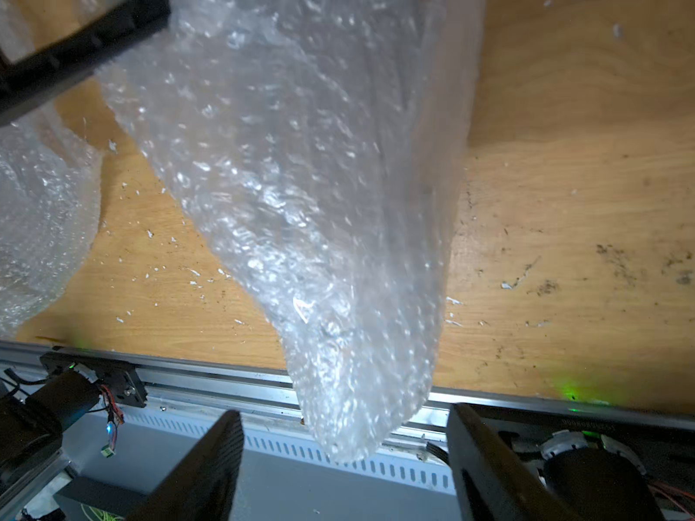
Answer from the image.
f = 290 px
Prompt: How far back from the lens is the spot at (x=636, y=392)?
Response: It's roughly 21.5cm from the lens.

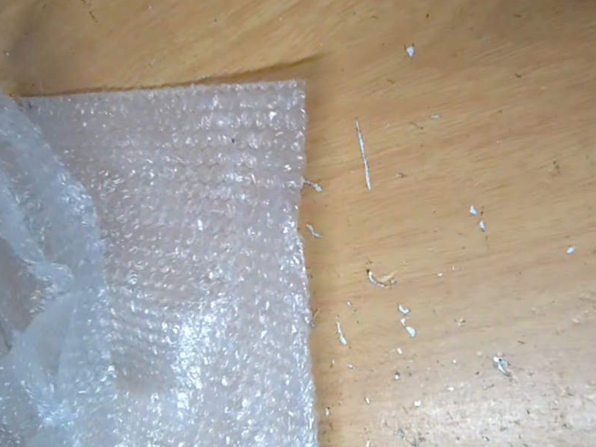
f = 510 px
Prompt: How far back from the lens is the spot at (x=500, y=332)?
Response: It's roughly 21.4cm from the lens.

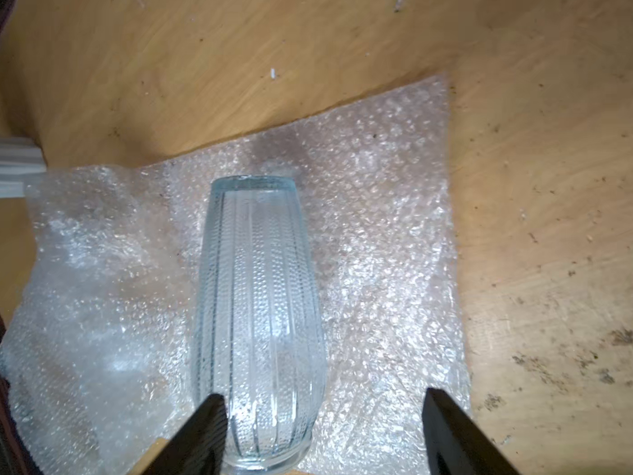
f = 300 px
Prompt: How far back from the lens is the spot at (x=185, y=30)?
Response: It's roughly 29.6cm from the lens.

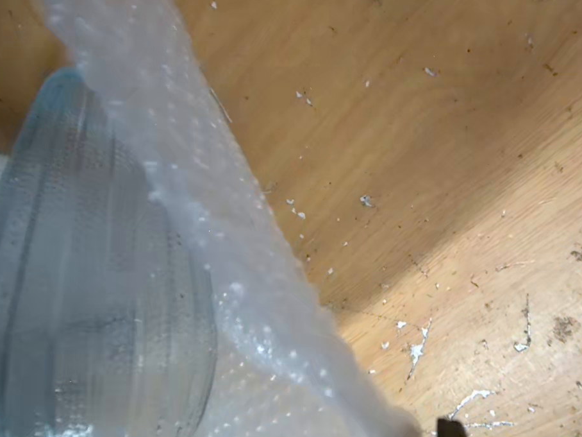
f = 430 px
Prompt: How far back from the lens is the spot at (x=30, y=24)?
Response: It's roughly 38.0cm from the lens.

